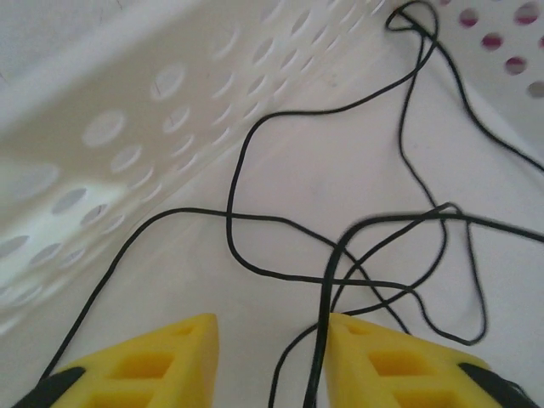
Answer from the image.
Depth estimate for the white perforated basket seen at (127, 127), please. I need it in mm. about 66 millimetres
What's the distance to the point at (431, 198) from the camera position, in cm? about 14.4 centimetres
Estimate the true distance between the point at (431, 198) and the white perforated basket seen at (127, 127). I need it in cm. about 12.6 centimetres
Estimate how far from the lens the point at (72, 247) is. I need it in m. about 0.093 metres
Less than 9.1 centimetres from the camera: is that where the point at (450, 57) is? no
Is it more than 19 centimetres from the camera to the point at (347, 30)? no
